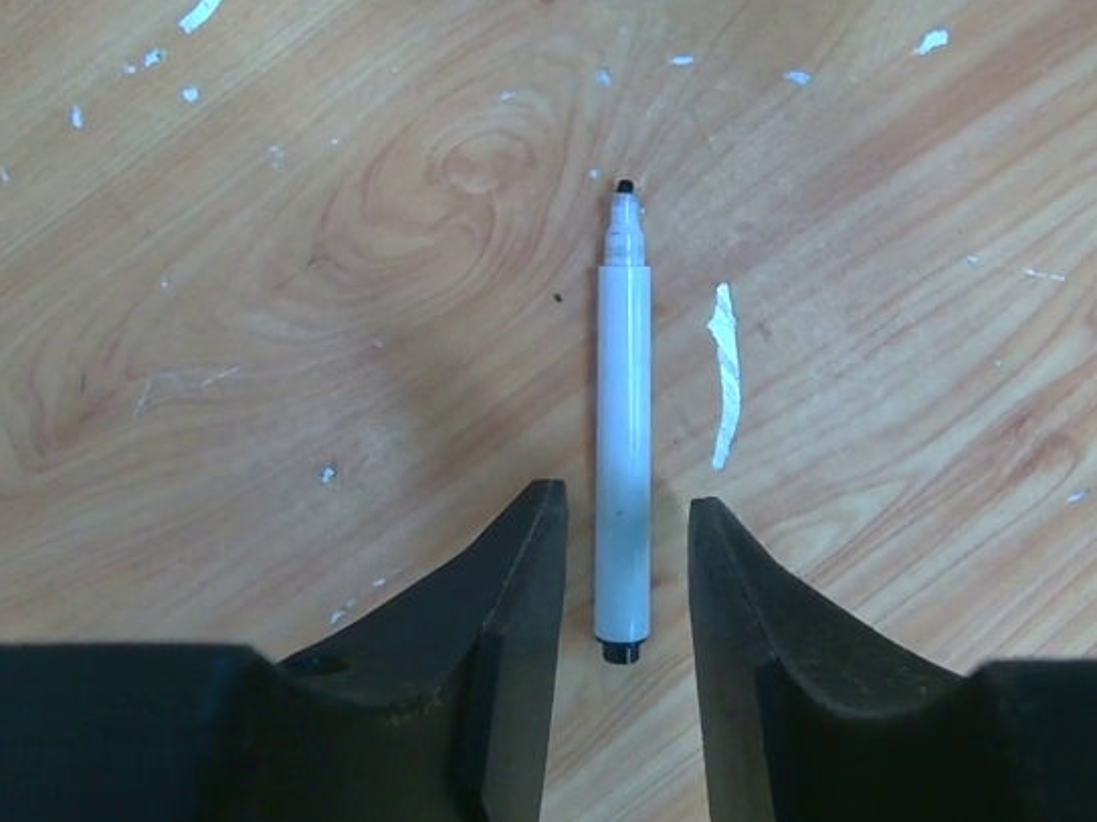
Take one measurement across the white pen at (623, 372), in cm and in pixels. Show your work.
Real size ≈ 8.4 cm
Endpoints: (623, 180), (623, 663)
Size in the image = 663 − 180 = 483 px
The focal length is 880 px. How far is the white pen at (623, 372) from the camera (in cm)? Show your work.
Depth = focal length × real size ÷ size in the image = 880 × 8.4 ÷ 483 = 15.3 cm
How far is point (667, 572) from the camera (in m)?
0.165
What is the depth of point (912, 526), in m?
0.170
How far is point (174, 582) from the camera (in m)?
0.151
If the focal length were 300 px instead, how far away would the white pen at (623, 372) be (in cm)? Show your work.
Depth = focal length × real size ÷ size in the image = 300 × 8.4 ÷ 483 = 5.2 cm
